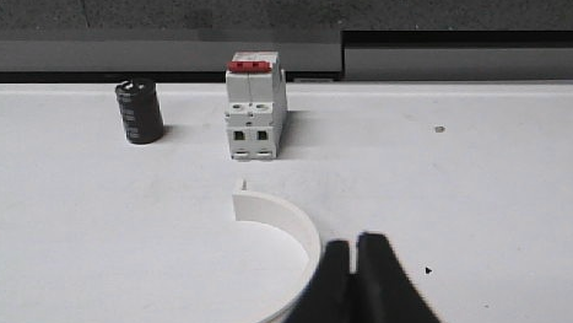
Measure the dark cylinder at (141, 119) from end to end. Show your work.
Actual span ≈ 5.2 cm
Endpoints: (133, 79), (146, 143)
Apparent span = √((146 - 133)² + (143 - 79)²) = 65 px
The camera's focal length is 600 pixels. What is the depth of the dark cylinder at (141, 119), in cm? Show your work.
Depth = focal length × actual span / apparent span = 600 × 5.2 / 65 = 48.0 cm
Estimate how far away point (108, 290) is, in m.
0.35
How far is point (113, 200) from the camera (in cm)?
42.9
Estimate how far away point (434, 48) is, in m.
0.57
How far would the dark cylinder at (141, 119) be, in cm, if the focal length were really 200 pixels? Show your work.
Depth = focal length × actual span / apparent span = 200 × 5.2 / 65 = 16.0 cm
